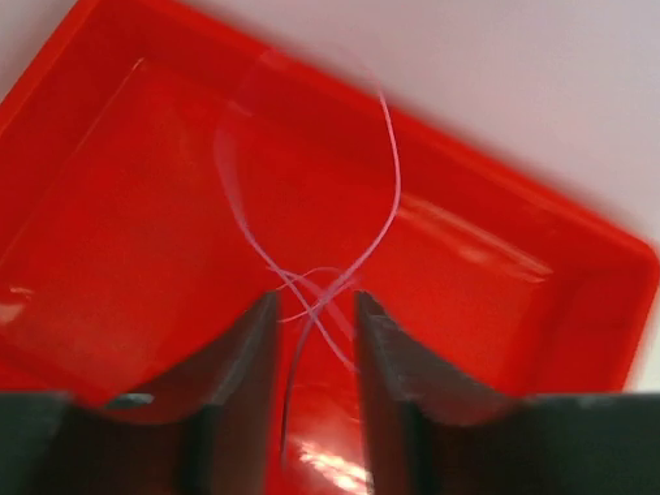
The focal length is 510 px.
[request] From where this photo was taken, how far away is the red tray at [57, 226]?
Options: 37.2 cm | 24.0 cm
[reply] 37.2 cm
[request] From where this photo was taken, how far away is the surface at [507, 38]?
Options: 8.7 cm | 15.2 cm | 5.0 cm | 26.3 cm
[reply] 26.3 cm
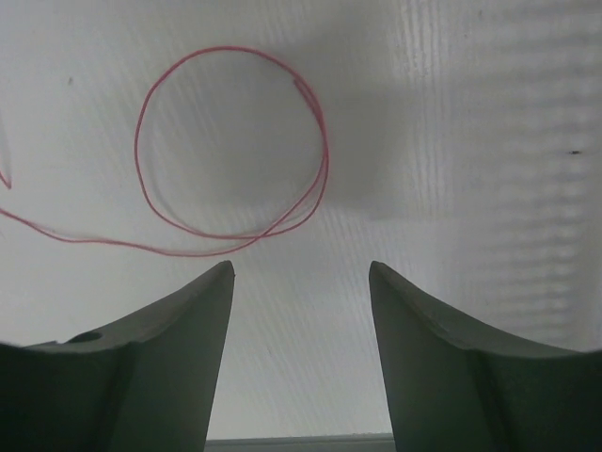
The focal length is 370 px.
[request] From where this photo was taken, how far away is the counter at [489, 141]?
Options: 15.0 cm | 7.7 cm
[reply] 15.0 cm
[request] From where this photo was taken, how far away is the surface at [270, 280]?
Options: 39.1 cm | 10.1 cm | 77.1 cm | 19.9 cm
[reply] 19.9 cm
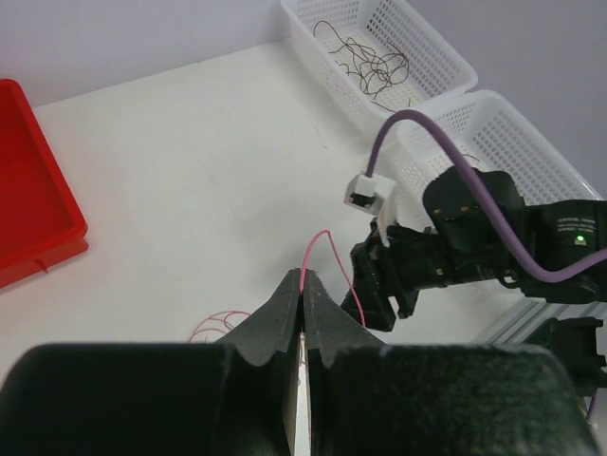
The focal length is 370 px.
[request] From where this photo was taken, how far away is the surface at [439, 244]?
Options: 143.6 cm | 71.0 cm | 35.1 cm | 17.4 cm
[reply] 35.1 cm
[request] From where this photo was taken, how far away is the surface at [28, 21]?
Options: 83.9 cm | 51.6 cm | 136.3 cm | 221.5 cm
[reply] 51.6 cm
